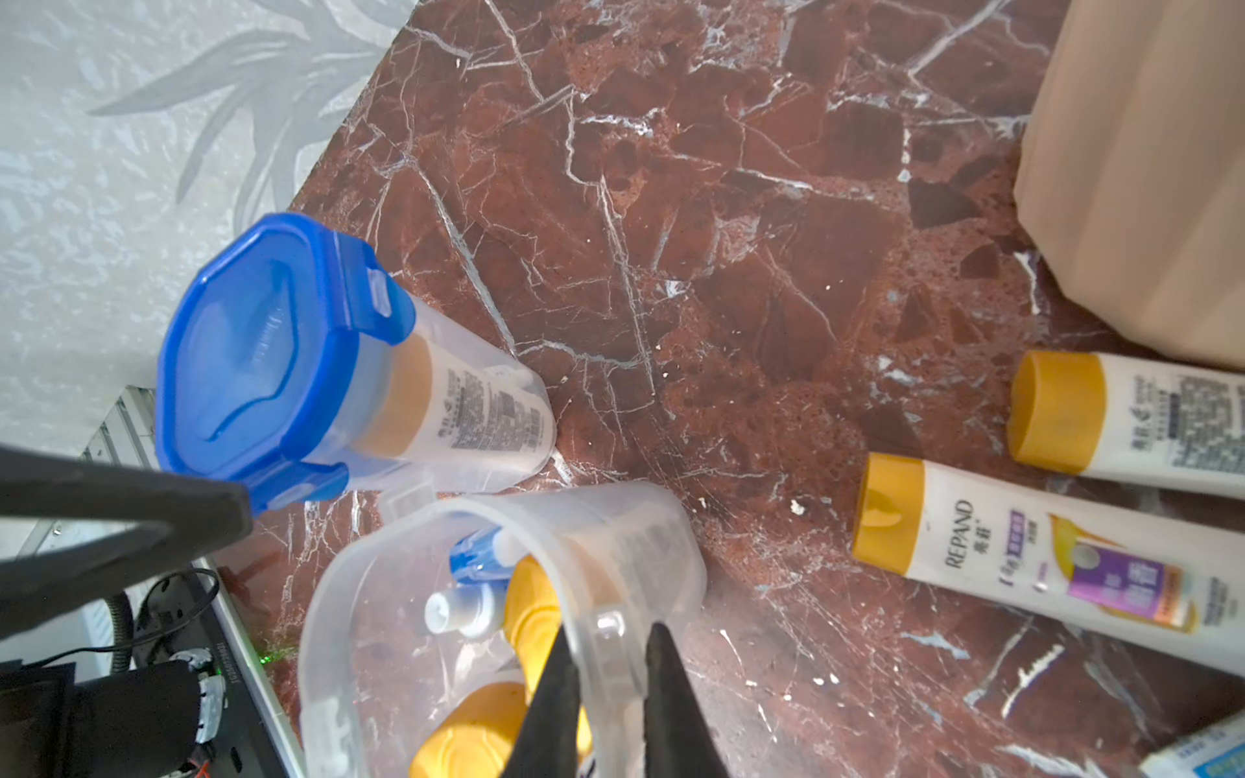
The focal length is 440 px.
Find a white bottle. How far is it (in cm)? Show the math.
Position in the image: (1031, 552)
Edges: (1045, 614), (1072, 498)
Apparent size = √((1072 − 1045)² + (614 − 498)²) = 119 px
Physical size ≈ 3.8 cm
Depth = focal length × physical size ÷ apparent size = 440 × 3.8 ÷ 119 = 14.1 cm
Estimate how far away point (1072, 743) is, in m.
0.153
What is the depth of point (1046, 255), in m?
0.177
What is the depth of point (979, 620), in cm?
16.8
